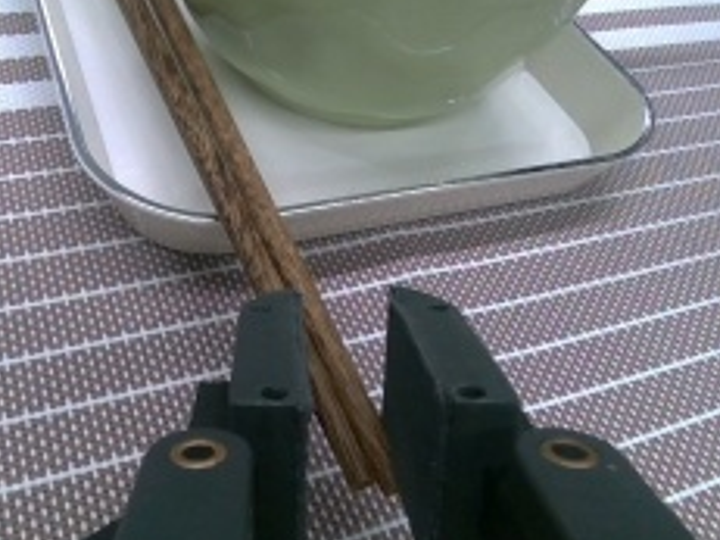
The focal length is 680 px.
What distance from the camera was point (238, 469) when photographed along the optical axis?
66 millimetres

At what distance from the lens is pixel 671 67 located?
252 mm

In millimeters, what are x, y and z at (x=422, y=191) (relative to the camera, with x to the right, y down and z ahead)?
(13, -17, 154)

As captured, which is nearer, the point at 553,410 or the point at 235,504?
the point at 235,504

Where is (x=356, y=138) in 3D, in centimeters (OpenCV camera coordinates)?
(-0.2, -3.4, 18.2)

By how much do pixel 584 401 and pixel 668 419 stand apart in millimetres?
19

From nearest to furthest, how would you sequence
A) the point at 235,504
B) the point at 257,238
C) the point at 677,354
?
the point at 235,504 → the point at 257,238 → the point at 677,354

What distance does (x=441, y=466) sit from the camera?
0.252 feet

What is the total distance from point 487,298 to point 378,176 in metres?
0.04

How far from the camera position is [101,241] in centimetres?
14.4

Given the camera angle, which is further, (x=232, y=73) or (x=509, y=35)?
(x=232, y=73)

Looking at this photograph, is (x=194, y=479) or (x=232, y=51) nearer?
(x=194, y=479)

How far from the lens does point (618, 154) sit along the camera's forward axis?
17.5 cm

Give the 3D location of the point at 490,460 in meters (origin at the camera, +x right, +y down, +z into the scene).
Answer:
(0.014, 0.021, 0.077)

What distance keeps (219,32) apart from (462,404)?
12.3 cm

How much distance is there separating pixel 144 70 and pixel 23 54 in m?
0.03

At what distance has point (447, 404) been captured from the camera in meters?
0.07

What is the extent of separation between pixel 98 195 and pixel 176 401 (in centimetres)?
5.7

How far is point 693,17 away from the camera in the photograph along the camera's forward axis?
0.924ft

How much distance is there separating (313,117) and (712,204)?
116mm

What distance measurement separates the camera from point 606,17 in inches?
10.48

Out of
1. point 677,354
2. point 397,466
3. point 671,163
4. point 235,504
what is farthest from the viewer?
point 671,163

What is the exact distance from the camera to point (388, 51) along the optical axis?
5.95 inches
